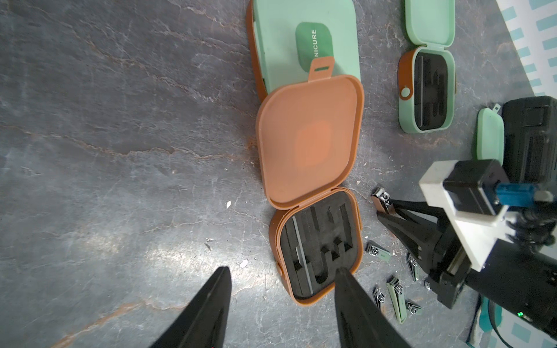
What is the distance between the camera and the closed mint case seen at column 304, row 39?
173 mm
Which one's nearer, the brown case seen at column 310, row 141 or the black foam insert seen at column 319, row 250?
The brown case
Note to self: check how much farther the spot at pixel column 502, row 55 is from the camera than the spot at pixel column 93, row 107.
267 mm
In this picture, how far from the camera is the spot at pixel column 310, row 295?
215 mm
Which is nearest the camera out of the spot at pixel column 473, row 18 and the spot at pixel column 351, row 264?
The spot at pixel column 351, row 264
